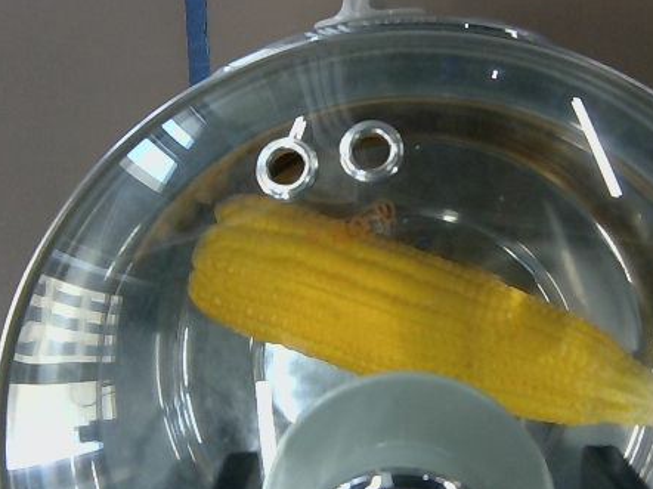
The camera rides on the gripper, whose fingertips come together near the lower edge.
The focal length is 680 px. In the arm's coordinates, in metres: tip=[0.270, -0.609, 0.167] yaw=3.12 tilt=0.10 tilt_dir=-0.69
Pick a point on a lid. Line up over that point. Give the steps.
Lid: at (95, 384)
Where the gripper would land: (418, 475)
Error right in the picture ≈ -0.105 m
Error up in the picture ≈ 0.006 m
Picture right, in the arm's axes = (cos(yaw), sin(yaw)) = (cos(3.12), sin(3.12)) = (-1.000, 0.022)
Picture up, in the arm's axes = (-sin(yaw), cos(yaw)) = (-0.022, -1.000)
Move = error right · picture right + error up · picture up = -0.105 · (-1.000, 0.022) + 0.006 · (-0.022, -1.000) = (0.105, -0.008) m
Target = tip + move = (0.270, -0.609) + (0.105, -0.008) = (0.375, -0.617) m
Distance to move = √(0.105² + (-0.008)²) = 0.105 m
Lined up before moving (within 0.02 m)? 0.105 ≥ 0.02, so no
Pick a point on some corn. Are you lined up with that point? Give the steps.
Corn: at (306, 281)
Where the gripper would land: (418, 475)
Error right in the picture ≈ -0.037 m
Error up in the picture ≈ 0.037 m
Picture right, in the arm's axes = (cos(yaw), sin(yaw)) = (cos(3.12), sin(3.12)) = (-1.000, 0.022)
Picture up, in the arm's axes = (-sin(yaw), cos(yaw)) = (-0.022, -1.000)
Move = error right · picture right + error up · picture up = -0.037 · (-1.000, 0.022) + 0.037 · (-0.022, -1.000) = (0.036, -0.038) m
Target = tip + move = (0.270, -0.609) + (0.036, -0.038) = (0.306, -0.647) m
Distance to move = √(0.036² + (-0.038)²) = 0.052 m
Lined up (within 0.02 m)? 0.052 ≥ 0.02, so no
